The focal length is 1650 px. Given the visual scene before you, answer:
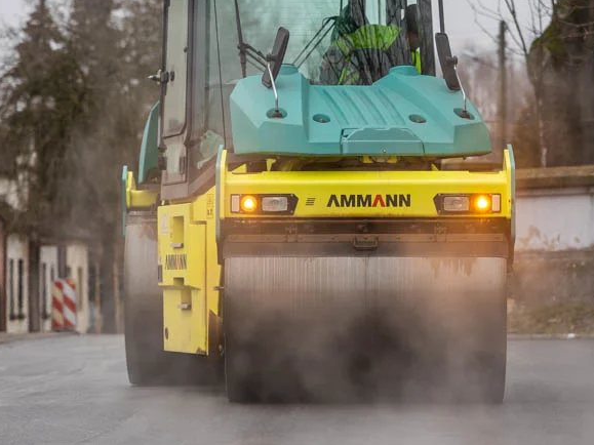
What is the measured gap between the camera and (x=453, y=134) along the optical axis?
1183 centimetres

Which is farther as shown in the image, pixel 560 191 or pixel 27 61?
pixel 27 61

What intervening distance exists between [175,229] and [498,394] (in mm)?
2887

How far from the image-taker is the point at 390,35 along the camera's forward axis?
13.1 meters

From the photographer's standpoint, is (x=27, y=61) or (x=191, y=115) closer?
(x=191, y=115)

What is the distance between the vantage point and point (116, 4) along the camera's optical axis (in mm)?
52114

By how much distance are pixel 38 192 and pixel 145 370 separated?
37941mm

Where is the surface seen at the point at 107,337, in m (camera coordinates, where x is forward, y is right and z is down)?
(36.87, -4.21, 2.56)

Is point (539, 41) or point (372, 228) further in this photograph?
point (539, 41)

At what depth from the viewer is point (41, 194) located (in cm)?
5212

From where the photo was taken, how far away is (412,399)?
12387 millimetres

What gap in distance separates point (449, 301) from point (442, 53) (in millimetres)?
2147

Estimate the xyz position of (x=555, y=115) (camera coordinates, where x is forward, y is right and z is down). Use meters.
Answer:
(29.43, 4.63, -1.92)

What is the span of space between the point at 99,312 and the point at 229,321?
204 feet

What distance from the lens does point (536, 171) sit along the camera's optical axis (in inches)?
1074

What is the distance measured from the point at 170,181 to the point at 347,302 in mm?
2646

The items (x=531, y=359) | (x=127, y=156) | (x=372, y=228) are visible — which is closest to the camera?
(x=372, y=228)

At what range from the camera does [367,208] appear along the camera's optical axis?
11592 millimetres

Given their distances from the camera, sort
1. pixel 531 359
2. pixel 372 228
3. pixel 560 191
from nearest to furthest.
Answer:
pixel 372 228
pixel 531 359
pixel 560 191

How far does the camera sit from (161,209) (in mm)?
13705

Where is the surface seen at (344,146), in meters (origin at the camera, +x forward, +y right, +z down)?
(11.63, 0.33, -0.54)

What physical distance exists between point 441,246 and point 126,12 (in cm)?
4137

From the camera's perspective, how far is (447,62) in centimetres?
1261
